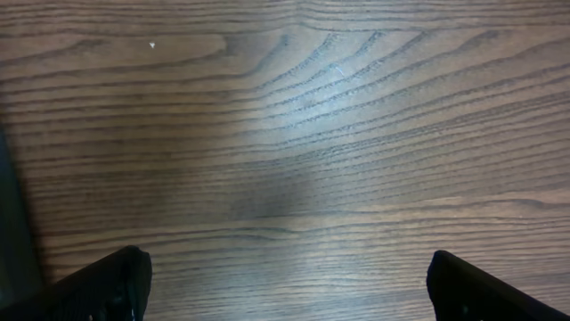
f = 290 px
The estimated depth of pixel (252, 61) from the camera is eighteen centimetres.
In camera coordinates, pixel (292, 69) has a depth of nineteen centimetres.
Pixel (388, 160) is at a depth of twenty-one centimetres.
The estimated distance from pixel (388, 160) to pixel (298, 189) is seven centimetres.
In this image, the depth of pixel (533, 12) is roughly twenty centimetres.
